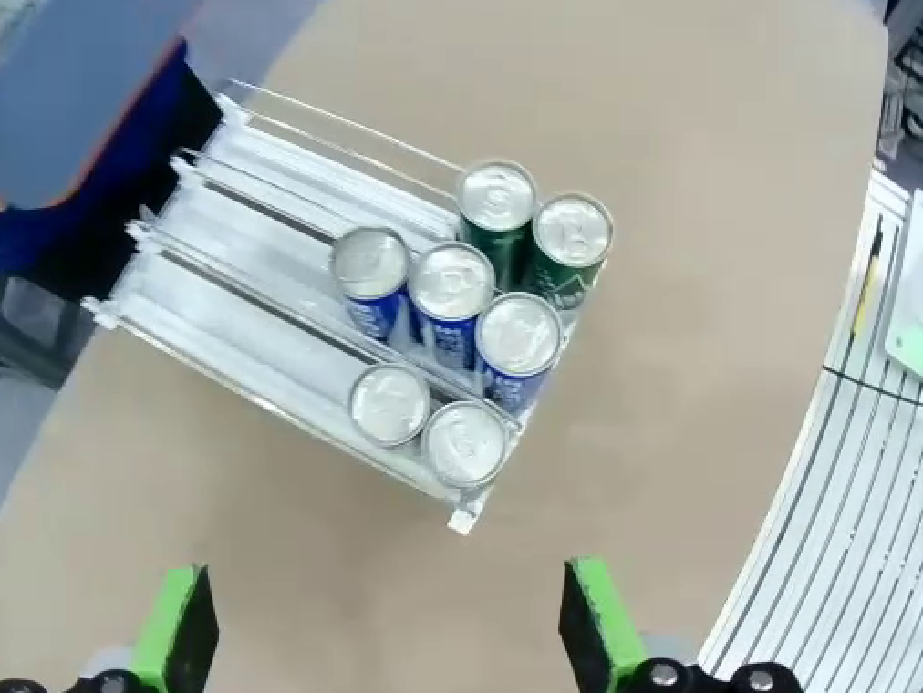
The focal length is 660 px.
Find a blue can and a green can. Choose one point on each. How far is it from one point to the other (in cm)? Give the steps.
Blue can: at (518, 332), depth ≈ 38.2 cm
Green can: at (493, 192), depth ≈ 40.4 cm
Difference in the image plane ≈ 9.2 cm
Depth difference = 40.4 - 38.2 = 2.2 cm
Straight-line distance = √(difference in the image plane² + depth difference²) = √(9.2² + 2.2²) = 9.5 cm
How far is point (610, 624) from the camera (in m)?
0.115
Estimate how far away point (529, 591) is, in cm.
48.5
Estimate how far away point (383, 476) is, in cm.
51.7
